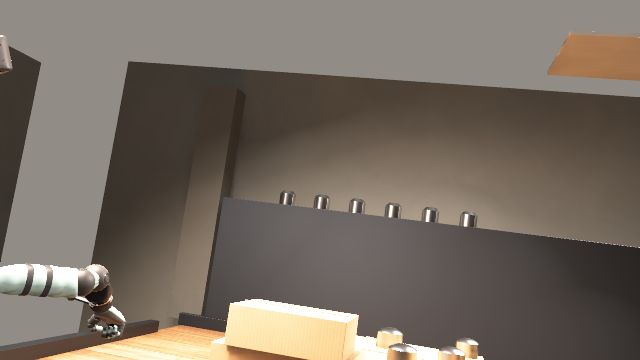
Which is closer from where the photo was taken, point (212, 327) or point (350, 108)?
point (212, 327)

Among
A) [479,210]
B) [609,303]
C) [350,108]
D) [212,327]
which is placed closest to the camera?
[609,303]

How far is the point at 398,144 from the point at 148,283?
1.969 m

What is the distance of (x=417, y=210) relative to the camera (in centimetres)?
371.4

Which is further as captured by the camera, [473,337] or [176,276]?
[176,276]

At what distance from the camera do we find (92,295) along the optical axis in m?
1.612

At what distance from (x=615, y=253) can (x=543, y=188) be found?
61.2 cm

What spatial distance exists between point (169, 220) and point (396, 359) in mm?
2587

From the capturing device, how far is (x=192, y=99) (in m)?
4.145

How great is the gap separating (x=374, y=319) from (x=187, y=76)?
7.183 feet

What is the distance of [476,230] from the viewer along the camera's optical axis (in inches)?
129.34

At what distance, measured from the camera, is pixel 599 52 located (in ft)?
9.590

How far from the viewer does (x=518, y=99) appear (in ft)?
12.119

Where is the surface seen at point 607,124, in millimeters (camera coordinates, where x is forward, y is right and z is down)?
(3565, 1781, -344)

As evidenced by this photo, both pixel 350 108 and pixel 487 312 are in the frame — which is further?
pixel 350 108

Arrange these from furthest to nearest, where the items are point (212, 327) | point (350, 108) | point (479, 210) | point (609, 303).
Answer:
point (350, 108) > point (479, 210) > point (212, 327) > point (609, 303)

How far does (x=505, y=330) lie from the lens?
3175 millimetres

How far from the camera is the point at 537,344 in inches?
123.34

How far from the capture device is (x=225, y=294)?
351.8 cm

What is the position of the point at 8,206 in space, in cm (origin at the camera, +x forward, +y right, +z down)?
(449.7, -243.4, 20.7)

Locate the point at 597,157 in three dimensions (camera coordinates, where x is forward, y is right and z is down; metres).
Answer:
(3.548, 1.711, -0.139)

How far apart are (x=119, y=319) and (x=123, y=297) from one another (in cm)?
250.3

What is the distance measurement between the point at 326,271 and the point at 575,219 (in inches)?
61.28
